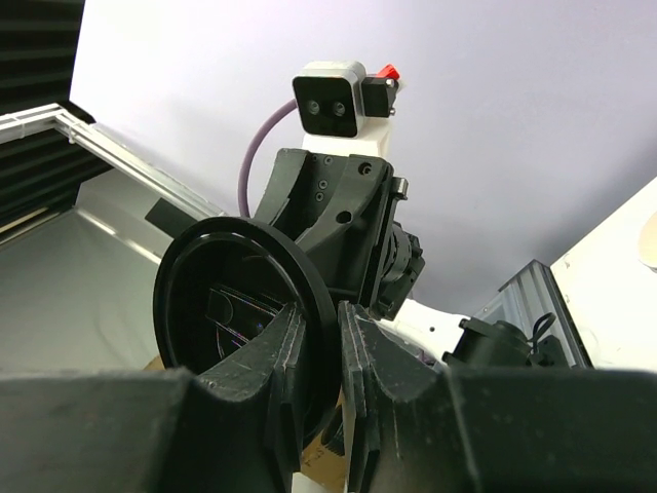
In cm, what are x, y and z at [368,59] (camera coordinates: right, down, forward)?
(6.5, -29.3, 63.4)

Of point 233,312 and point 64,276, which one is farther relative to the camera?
point 64,276

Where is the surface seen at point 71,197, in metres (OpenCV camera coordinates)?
(-2.504, -0.466, 3.927)

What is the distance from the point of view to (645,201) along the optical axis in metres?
0.566

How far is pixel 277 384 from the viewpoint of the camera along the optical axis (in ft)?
0.247

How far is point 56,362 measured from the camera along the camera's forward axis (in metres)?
2.947

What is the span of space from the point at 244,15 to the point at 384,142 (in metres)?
0.520

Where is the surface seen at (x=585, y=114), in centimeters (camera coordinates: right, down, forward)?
(38.7, -19.5, 59.7)

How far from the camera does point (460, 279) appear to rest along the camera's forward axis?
78.5 centimetres

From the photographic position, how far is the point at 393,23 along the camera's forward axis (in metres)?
0.600

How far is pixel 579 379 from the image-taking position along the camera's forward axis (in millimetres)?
32

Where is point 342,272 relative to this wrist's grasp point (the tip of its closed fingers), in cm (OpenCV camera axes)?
(1.2, -0.3, 7.9)

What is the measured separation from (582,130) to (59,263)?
3.847 meters

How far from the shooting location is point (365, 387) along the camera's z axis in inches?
3.02

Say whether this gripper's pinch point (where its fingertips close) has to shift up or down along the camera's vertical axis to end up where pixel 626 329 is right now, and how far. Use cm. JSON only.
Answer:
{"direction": "down", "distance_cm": 8.1}

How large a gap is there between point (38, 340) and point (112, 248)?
3.017ft

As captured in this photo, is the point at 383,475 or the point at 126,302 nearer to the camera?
the point at 383,475

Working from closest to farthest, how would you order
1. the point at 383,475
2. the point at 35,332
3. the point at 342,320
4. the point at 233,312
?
the point at 383,475 < the point at 342,320 < the point at 233,312 < the point at 35,332

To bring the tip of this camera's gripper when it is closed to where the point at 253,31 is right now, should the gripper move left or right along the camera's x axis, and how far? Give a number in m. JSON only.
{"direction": "left", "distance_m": 0.117}

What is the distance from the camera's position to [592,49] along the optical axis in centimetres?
55.7

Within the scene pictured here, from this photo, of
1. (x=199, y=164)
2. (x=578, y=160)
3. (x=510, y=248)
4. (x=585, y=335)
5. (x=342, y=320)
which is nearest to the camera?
(x=342, y=320)

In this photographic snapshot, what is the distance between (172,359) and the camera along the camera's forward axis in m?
0.167

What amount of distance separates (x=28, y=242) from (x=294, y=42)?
3783 millimetres

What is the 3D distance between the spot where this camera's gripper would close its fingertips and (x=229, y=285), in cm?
4.1

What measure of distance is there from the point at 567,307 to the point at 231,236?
606 millimetres

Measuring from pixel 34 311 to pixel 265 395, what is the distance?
3.836 metres

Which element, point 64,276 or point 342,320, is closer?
point 342,320
